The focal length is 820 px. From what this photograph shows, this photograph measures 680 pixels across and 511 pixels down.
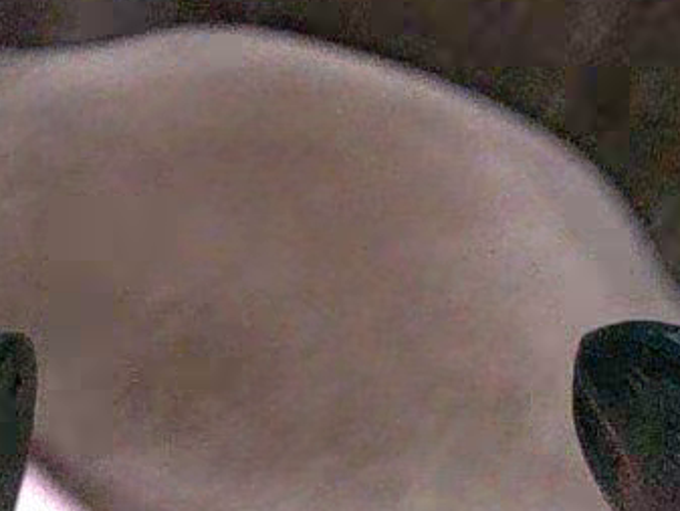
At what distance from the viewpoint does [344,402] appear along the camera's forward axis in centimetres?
50.3

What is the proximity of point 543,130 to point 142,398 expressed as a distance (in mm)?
494

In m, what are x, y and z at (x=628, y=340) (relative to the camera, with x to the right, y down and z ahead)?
(0.031, 0.009, 0.093)

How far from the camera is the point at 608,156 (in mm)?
764

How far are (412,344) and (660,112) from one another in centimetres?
31.5

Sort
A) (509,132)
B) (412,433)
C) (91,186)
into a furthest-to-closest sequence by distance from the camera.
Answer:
1. (509,132)
2. (91,186)
3. (412,433)

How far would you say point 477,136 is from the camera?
0.763 m

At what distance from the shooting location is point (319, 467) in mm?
483

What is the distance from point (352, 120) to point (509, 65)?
18.1 cm

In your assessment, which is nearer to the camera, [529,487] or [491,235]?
[529,487]

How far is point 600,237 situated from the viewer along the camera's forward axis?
695mm

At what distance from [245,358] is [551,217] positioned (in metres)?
0.305

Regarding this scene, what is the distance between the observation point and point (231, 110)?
0.691 metres

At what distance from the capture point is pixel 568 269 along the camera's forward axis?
0.637m

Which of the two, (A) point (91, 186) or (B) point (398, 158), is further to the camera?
(B) point (398, 158)

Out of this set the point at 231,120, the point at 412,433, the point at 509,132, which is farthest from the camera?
the point at 509,132

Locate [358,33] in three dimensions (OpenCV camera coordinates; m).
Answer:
(0.015, -0.222, 0.849)

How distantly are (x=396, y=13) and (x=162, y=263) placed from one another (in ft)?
1.340

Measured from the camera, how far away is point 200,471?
48.0cm

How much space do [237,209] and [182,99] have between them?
158 millimetres

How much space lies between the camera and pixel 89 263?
536 millimetres

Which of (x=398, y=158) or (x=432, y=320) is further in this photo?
(x=398, y=158)

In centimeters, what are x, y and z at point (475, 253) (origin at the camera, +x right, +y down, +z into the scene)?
(9.5, -0.1, 61.3)
